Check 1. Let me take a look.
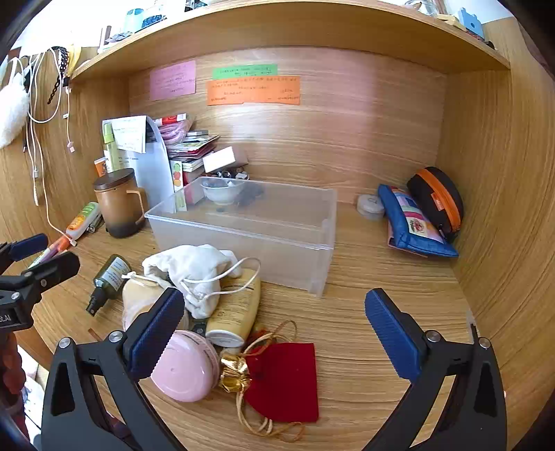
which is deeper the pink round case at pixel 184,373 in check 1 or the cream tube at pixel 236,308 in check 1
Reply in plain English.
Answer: That's the cream tube.
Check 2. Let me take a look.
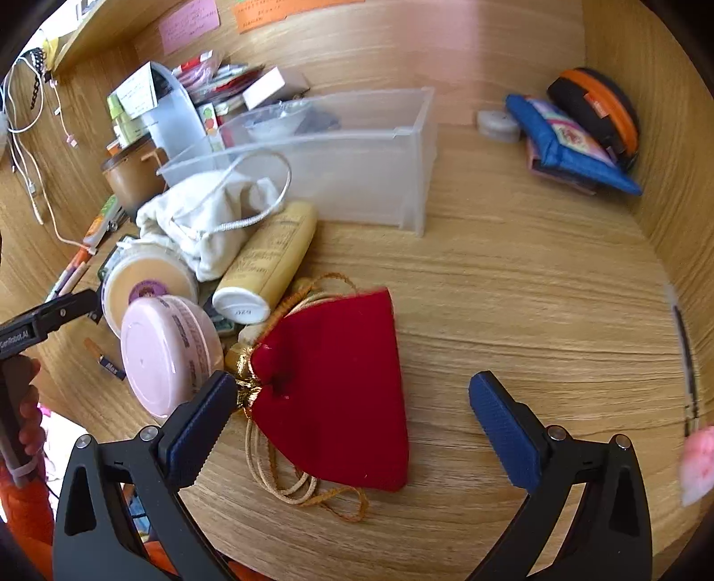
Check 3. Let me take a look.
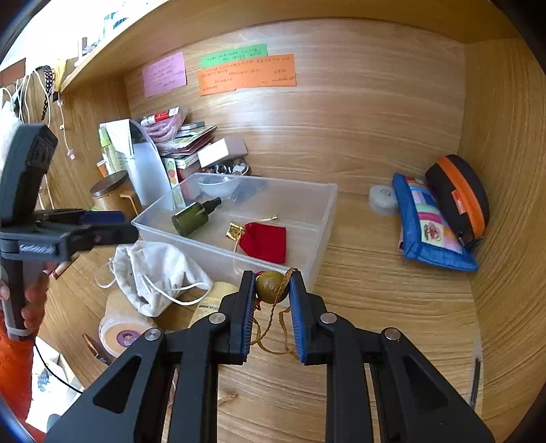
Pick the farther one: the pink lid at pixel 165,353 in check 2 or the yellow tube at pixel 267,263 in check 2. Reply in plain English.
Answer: The yellow tube is the more distant one.
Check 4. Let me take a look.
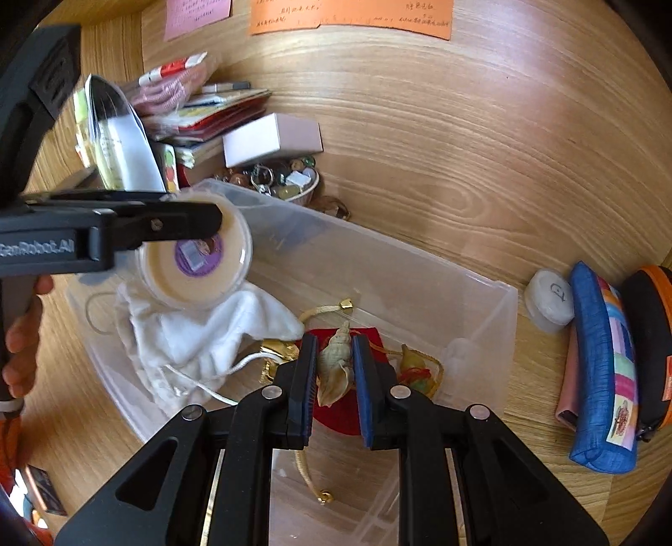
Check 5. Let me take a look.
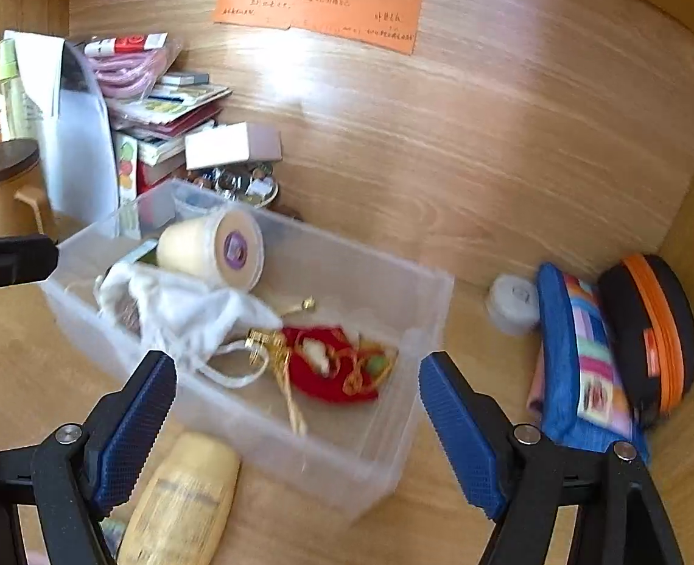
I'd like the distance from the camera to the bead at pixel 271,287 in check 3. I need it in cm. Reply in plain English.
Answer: Maybe 11.3 cm.
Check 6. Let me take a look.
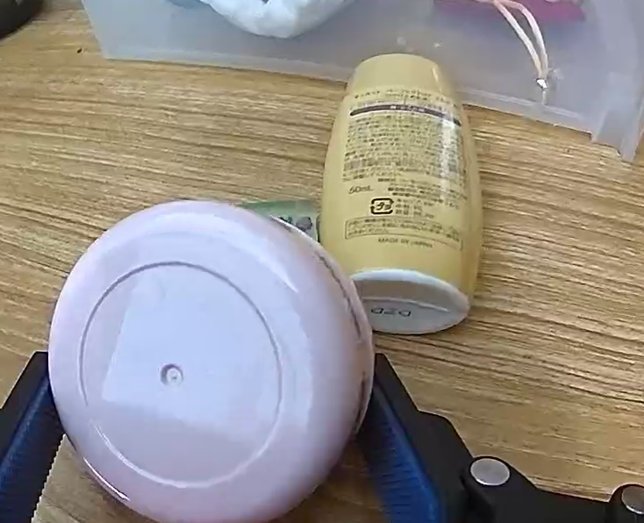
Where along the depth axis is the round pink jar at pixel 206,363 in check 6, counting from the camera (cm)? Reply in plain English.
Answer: Approximately 8.7 cm.
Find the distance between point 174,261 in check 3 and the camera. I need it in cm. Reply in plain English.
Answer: Around 19.9 cm.
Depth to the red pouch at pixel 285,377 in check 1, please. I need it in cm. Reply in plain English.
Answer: It's 15.2 cm away.
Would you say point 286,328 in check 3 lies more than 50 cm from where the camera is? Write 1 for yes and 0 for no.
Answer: 0
